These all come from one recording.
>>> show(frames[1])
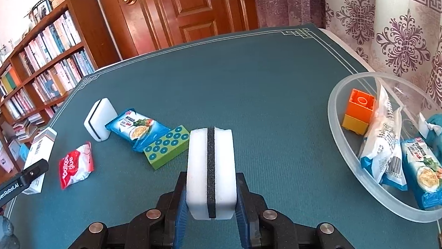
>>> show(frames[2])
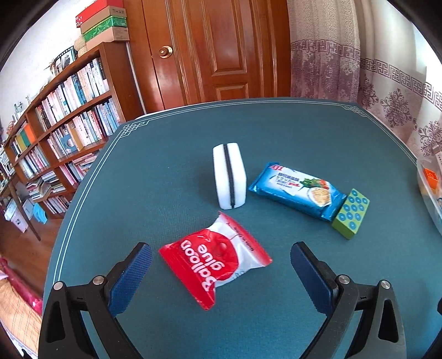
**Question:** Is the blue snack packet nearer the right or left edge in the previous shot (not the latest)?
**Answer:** Left.

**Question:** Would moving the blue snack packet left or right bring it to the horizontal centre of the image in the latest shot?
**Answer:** Left.

